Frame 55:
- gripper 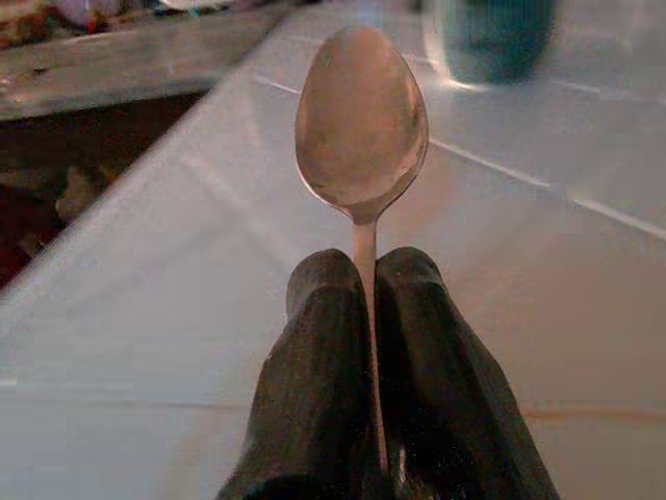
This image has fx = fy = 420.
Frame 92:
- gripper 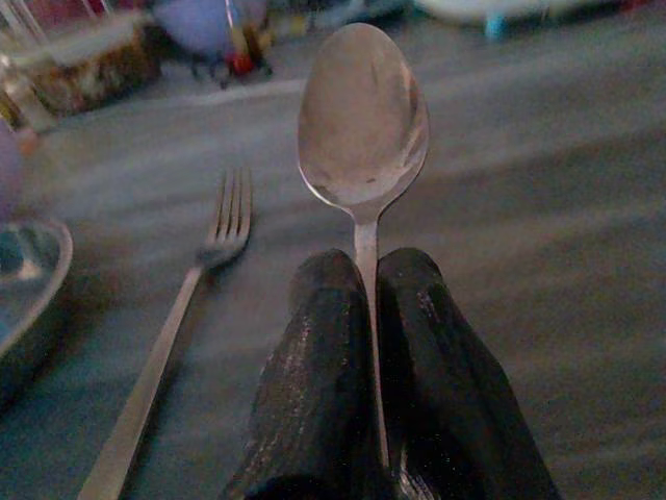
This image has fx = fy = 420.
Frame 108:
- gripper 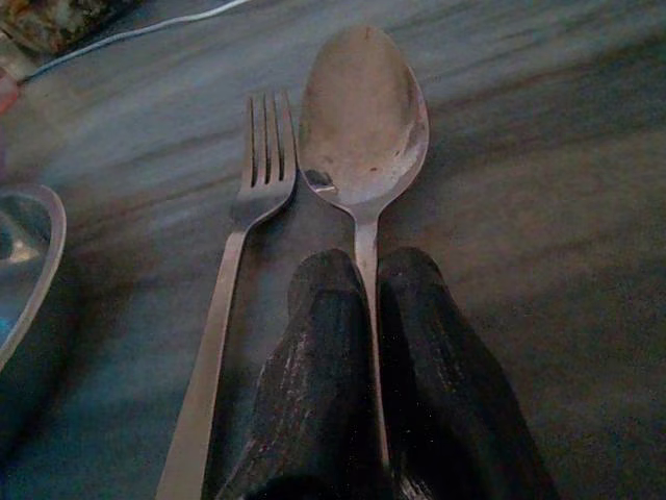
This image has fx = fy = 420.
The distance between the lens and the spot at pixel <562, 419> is 8 centimetres.
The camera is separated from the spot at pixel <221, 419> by 10 centimetres.
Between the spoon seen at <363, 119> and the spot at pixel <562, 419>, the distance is 10 centimetres.
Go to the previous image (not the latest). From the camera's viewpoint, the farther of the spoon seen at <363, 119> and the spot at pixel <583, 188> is the spot at pixel <583, 188>.
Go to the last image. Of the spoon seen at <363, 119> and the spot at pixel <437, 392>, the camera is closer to the spot at pixel <437, 392>.
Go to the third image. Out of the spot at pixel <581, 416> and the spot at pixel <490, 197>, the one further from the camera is the spot at pixel <490, 197>.
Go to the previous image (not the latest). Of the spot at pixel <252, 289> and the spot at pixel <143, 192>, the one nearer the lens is the spot at pixel <252, 289>.
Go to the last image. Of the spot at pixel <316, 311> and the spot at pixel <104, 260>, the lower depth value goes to the spot at pixel <316, 311>.
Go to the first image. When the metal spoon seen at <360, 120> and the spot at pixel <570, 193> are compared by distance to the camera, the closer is the metal spoon seen at <360, 120>.
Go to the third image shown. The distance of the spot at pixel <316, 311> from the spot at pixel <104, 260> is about 11 centimetres.
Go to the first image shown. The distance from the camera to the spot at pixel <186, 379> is 12 centimetres.
